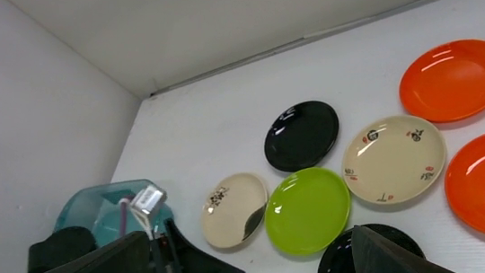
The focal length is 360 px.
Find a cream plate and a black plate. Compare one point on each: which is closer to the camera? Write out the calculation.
Cream plate: pixel (395, 158), depth ≈ 53.6 cm
Black plate: pixel (301, 137), depth ≈ 65.5 cm
Comparison: 53.6 < 65.5
Closer to the camera: cream plate
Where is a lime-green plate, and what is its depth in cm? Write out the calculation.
Location: (309, 205)
Opposite edges: (276, 246), (339, 176)
Size in pixels = √((339 − 276)² + (246 − 176)²) = 94 px
Real size ≈ 15.0 cm
Distance = focal length × real size / size in pixels = 360 × 15.0 / 94 = 57.4 cm
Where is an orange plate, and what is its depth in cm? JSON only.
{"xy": [459, 77], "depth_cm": 53.4}
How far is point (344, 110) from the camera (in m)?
0.635
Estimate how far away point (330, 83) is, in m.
0.682
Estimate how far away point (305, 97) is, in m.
0.704
